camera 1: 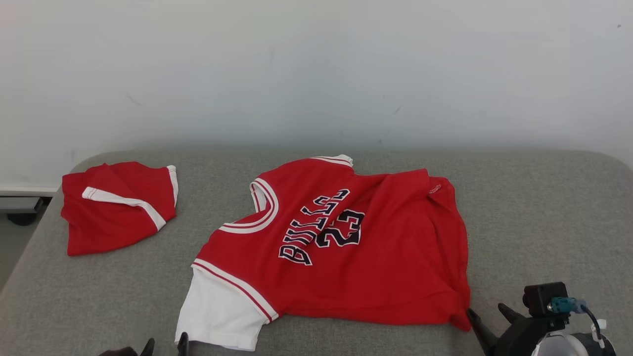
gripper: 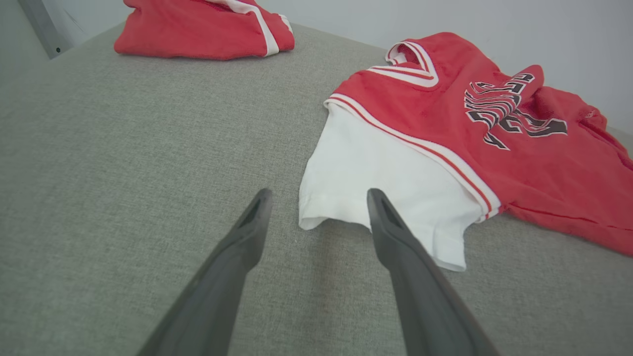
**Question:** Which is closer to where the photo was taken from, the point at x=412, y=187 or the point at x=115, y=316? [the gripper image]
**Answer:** point at x=115, y=316

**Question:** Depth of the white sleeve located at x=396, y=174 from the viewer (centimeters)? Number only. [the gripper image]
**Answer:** 15.8

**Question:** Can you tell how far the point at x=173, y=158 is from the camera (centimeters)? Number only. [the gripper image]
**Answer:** 15.6

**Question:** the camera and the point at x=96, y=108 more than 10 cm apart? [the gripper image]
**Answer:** yes

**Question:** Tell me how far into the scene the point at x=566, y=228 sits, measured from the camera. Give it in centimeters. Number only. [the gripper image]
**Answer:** 17.2

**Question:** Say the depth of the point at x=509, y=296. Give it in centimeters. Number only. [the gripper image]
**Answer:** 14.3

